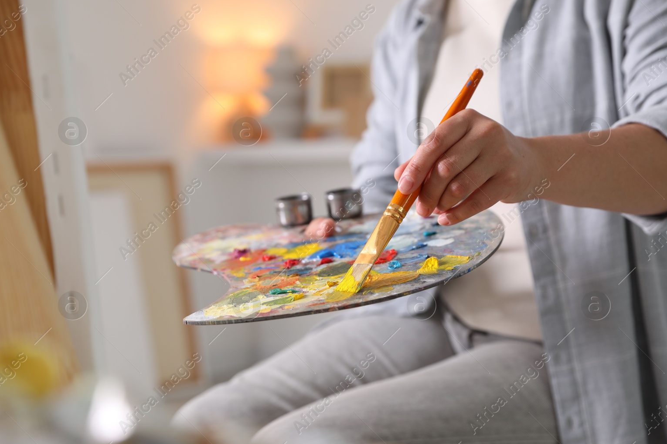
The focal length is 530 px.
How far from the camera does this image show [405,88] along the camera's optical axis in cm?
105

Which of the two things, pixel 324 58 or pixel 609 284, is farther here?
pixel 324 58

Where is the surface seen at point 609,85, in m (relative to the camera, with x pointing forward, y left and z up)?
(0.79, -0.41, 0.20)

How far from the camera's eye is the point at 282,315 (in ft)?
1.50

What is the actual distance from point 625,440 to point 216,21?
6.94 ft

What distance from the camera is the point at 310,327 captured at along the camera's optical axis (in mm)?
2185

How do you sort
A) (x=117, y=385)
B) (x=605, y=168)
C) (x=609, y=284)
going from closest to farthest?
(x=117, y=385) → (x=605, y=168) → (x=609, y=284)

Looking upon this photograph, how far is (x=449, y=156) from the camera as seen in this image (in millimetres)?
524

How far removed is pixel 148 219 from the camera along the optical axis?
2064 millimetres

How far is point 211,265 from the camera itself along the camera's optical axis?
0.68 meters

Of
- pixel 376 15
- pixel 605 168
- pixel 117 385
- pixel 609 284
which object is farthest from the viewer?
pixel 376 15

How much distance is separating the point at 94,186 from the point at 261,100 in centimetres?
77

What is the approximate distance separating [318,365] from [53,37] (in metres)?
0.61

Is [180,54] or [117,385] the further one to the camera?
[180,54]

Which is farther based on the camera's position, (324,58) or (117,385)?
(324,58)

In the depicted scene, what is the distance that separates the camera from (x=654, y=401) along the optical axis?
0.80 meters

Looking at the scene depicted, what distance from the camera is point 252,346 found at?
2.47 m

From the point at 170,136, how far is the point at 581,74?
5.80ft

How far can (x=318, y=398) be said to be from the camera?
32.8 inches

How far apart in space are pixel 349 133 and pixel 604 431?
146 cm

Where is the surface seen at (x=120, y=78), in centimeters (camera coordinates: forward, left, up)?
(203, 82, 55)

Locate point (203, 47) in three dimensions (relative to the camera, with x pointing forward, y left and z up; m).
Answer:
(2.25, 0.55, 0.74)

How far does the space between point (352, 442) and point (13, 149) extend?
55 centimetres
